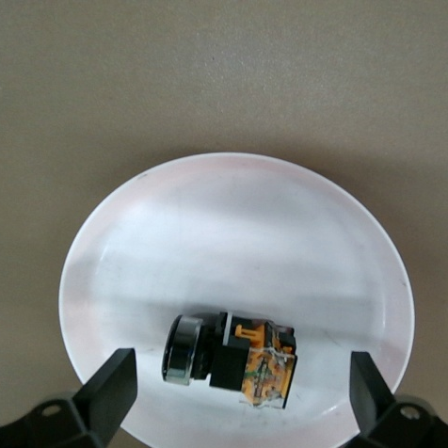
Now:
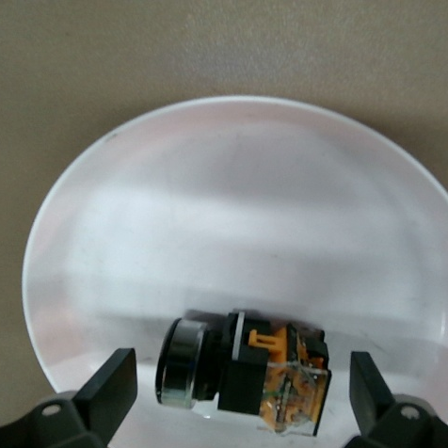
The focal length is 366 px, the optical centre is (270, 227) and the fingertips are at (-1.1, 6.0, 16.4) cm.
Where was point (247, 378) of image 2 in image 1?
[234, 360]
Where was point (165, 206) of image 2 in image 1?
[175, 227]
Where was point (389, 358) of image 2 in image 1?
[342, 349]
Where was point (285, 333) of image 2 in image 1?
[263, 329]
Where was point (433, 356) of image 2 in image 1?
[376, 349]
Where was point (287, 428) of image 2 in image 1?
[262, 402]
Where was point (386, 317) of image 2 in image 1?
[340, 317]
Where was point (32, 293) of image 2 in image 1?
[66, 291]
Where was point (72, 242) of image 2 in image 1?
[99, 252]
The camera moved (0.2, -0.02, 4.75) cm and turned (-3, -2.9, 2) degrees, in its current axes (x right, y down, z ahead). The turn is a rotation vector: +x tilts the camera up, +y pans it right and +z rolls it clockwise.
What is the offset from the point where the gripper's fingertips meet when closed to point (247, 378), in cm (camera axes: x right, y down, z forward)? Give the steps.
In image 1: (234, 360)
Lens distortion: small
With the camera's turn undone = (234, 360) rotated by (3, 2.9, -2) degrees = (257, 339)
Parallax in y = 339 - 378 = -39 px
Pixels from centre = 339 - 227 = 112 px
Depth = (focal length * move down - pixels from centre * move ahead) / parallax = (366 * (-0.02) - 112 * 4.75) / (-39) = (-7.32 - 532) / (-39) = -539.32 / (-39) = 13.8 cm
Right of the camera = (x - centre x) * depth / focal length = (247 - 270) * 13.8 / 366 = -0.9 cm
Down from the camera = (y - centre y) * depth / focal length = (378 - 227) * 13.8 / 366 = 5.7 cm
From the fingertips = (right, down, depth) - fingertips = (-0.9, 5.7, 13.8) - (-1.1, 6.0, 16.4) = (0.2, -0.3, -2.6) cm
Would closing now pinch that exact spot? maybe
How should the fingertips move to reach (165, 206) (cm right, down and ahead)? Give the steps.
In image 1: (175, 227)
Lens distortion: small
With the camera's turn undone = (175, 227) rotated by (3, 2.9, -2) degrees = (194, 211)
Parallax in x = 194 - 165 = 29 px
Pixels from centre = 194 - 270 = -76 px
Depth = (focal length * move right - pixels from centre * move ahead) / parallax = (366 * 0.2 - (-76) * 4.75) / 29 = (73.2 - (-361)) / 29 = 434.2 / 29 = 15.0 cm
Right of the camera = (x - centre x) * depth / focal length = (165 - 270) * 15.0 / 366 = -4.3 cm
Down from the camera = (y - centre y) * depth / focal length = (206 - 227) * 15.0 / 366 = -0.9 cm
From the fingertips = (right, down, depth) - fingertips = (-4.3, -0.9, 15.0) - (-1.1, 6.0, 16.4) = (-3.2, -6.9, -1.4) cm
Would closing now pinch that exact spot? no
